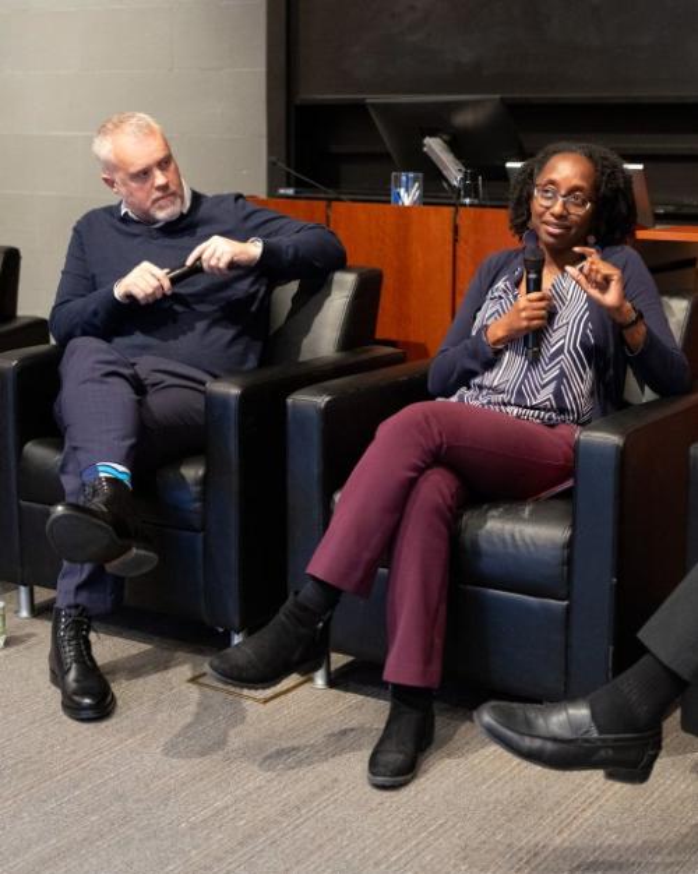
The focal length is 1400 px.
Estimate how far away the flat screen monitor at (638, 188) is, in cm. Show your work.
Edges: (509, 184), (648, 186)
Physical size ~ 36.1 cm
Size in the image = sqrt((648 - 509)**2 + (186 - 184)**2) = 139 px
Distance from the camera = focal length * physical size / size in the image = 1400 * 36.1 / 139 = 363.6 cm
